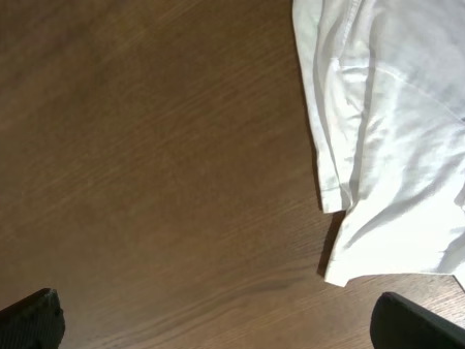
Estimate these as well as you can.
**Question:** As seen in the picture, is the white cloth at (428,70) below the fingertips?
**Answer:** no

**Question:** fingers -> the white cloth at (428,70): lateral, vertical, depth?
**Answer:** right: 17.8 cm, up: 4.2 cm and forward: 22.7 cm

